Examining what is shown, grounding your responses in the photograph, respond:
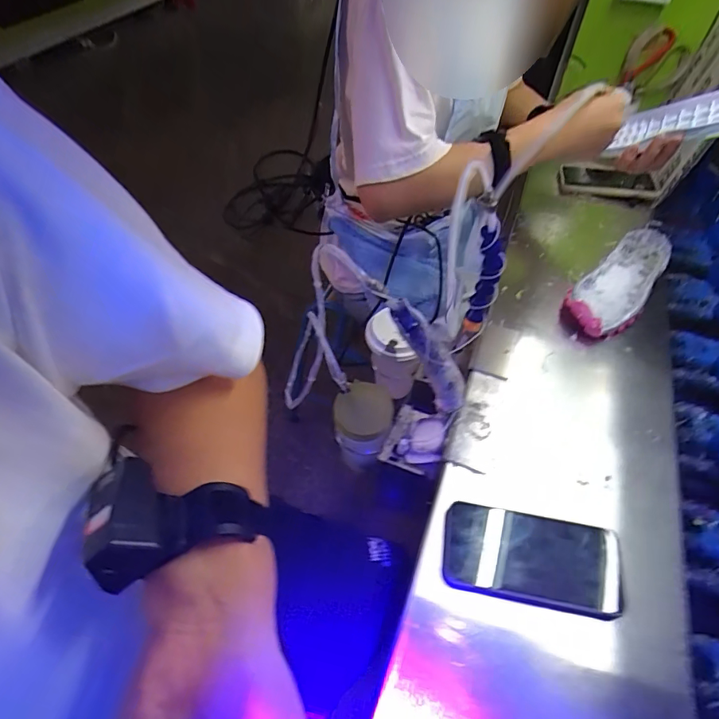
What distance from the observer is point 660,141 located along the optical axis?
595 millimetres

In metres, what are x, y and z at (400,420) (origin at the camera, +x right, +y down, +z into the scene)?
(0.054, 0.081, 0.606)

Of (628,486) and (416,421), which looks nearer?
(628,486)

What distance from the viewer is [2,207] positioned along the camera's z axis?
0.173 m

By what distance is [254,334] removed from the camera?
0.315m

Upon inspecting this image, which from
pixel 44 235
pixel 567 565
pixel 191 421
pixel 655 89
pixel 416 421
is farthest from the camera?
pixel 655 89

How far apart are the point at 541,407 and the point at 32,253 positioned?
519 millimetres

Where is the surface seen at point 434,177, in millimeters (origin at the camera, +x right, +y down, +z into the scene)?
(88, -212, 532)

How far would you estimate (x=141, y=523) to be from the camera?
228mm

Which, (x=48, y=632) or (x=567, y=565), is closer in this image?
(x=48, y=632)

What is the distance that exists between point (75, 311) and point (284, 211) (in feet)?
1.802

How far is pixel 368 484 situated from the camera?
123.4 cm

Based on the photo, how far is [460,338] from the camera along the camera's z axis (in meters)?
0.641

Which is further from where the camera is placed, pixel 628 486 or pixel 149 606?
pixel 628 486

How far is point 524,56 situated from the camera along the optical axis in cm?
80.6

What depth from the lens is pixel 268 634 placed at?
0.234 metres

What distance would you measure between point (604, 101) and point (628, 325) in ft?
0.950

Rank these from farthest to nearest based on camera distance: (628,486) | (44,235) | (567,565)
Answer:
(628,486)
(567,565)
(44,235)

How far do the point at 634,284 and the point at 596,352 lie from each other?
0.154m

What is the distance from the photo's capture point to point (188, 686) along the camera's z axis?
21.3 centimetres

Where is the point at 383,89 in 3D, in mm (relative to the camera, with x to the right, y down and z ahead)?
(30, -329, 555)

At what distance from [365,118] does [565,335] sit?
1.367 feet
